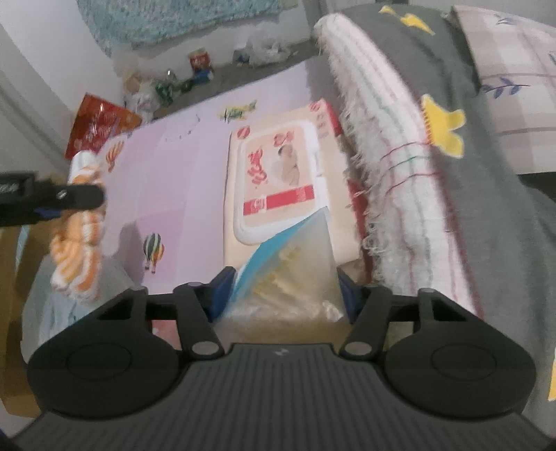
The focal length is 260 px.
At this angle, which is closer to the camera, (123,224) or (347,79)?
(347,79)

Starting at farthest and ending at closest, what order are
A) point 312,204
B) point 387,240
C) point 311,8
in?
1. point 311,8
2. point 312,204
3. point 387,240

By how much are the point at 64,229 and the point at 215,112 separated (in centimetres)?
28.5

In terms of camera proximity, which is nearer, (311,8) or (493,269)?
(493,269)

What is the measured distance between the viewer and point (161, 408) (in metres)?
0.036

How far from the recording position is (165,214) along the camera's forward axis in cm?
29.1

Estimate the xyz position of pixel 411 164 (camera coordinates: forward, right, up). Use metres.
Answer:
(0.127, 0.071, 0.028)

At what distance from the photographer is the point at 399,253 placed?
4.92 inches

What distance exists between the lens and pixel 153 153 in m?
0.376

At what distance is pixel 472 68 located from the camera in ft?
0.528

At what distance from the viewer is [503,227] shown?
9.4 cm

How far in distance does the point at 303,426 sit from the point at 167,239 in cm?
26.9

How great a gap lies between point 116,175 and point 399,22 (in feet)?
1.596

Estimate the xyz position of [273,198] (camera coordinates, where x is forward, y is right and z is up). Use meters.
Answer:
(0.174, -0.005, 0.012)

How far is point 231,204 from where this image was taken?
18.6cm

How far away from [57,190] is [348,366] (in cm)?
18.5

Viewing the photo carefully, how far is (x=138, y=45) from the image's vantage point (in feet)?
3.980

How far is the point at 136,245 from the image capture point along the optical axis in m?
0.287

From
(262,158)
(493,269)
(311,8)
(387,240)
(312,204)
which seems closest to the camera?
(493,269)

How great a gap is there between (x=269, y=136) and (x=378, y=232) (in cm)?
11.7

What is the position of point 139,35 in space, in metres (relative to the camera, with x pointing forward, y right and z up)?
(1.152, -0.885, 1.139)

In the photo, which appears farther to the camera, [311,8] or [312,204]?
[311,8]

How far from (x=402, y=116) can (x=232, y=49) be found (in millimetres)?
1627
